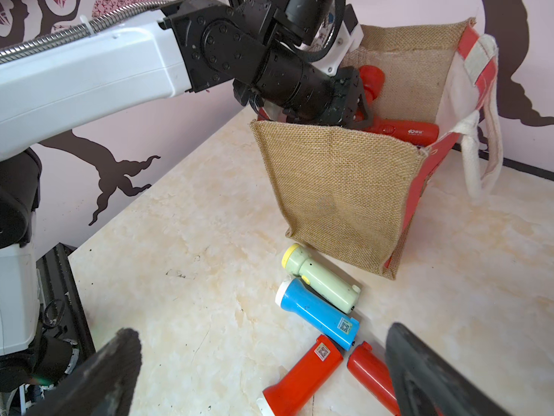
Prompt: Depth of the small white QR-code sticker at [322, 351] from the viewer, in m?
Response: 0.329

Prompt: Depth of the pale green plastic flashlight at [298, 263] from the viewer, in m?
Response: 0.398

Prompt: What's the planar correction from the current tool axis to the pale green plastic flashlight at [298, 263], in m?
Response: right: 0.053, then down: 0.176

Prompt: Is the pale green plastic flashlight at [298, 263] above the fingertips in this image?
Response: yes

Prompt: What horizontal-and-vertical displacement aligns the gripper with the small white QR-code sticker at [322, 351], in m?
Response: right: 0.077, then down: 0.225

